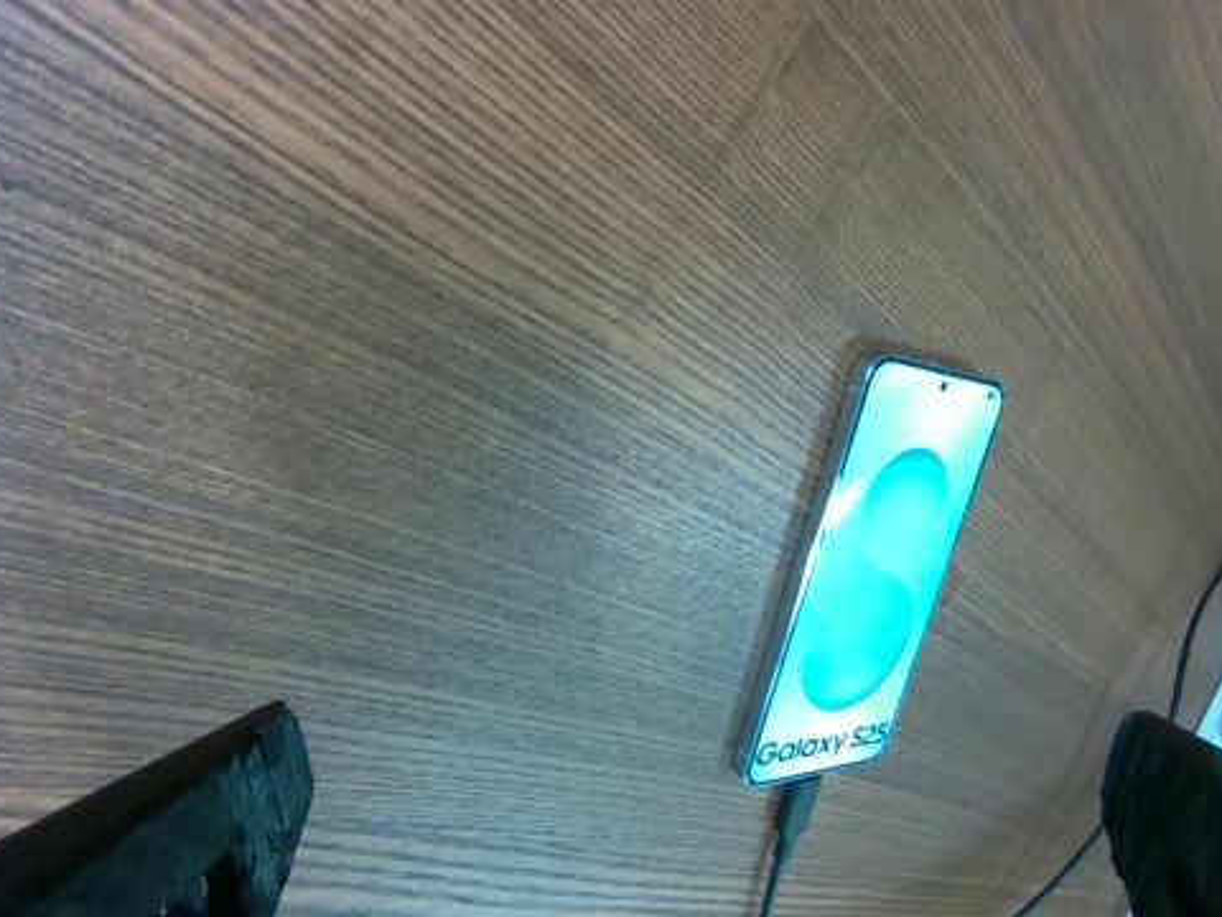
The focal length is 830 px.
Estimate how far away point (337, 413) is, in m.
0.160
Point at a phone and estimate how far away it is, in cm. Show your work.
Position in the image: (917, 419)
Edges: (809, 773), (934, 369)
Size in the image = sqrt((934 - 809)^2 + (773 - 369)^2) = 423 px
True size ≈ 14.3 cm
Distance from the camera = focal length * true size / size in the image = 830 * 14.3 / 423 = 28.1 cm
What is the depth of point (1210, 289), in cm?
36.8
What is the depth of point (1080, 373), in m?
0.323
